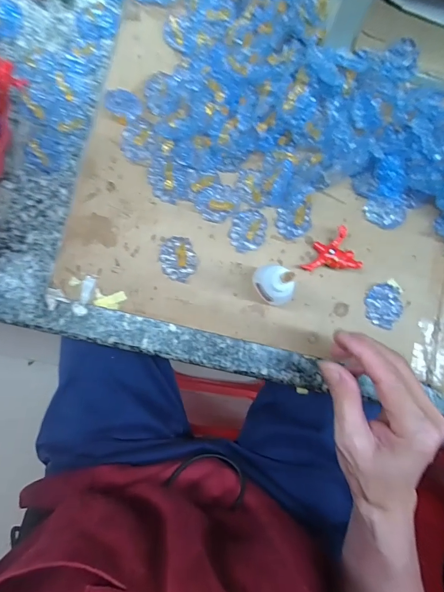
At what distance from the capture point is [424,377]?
30.8 centimetres

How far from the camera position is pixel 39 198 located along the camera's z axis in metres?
0.316

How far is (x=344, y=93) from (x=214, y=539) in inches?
15.16

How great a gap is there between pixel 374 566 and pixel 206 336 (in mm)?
223

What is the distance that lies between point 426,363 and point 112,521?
0.950 feet

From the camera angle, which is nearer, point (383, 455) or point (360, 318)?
point (383, 455)

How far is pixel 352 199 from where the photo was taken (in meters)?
0.319

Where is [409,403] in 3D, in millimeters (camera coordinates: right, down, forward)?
(117, 67, 218)

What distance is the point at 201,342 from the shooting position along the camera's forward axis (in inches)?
12.18

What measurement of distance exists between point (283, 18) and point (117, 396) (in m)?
0.424

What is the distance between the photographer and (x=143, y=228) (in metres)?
0.311

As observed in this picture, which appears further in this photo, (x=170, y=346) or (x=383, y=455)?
(x=170, y=346)

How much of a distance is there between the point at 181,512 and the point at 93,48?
42.6 cm

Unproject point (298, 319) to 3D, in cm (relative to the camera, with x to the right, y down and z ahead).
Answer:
(6.8, 2.1, 31.2)

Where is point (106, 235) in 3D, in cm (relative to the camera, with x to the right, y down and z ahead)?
(-10.2, -5.3, 30.9)

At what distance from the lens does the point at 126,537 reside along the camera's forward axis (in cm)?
24.2

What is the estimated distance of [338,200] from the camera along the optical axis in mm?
318

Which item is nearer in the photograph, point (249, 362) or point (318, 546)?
point (249, 362)

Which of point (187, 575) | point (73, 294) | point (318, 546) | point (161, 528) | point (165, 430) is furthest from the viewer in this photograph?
point (165, 430)

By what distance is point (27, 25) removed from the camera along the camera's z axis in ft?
1.087

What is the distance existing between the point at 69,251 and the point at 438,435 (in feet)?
1.007

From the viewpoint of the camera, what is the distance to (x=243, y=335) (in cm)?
31.1

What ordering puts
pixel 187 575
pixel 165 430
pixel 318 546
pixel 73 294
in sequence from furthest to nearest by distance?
pixel 165 430 → pixel 318 546 → pixel 73 294 → pixel 187 575
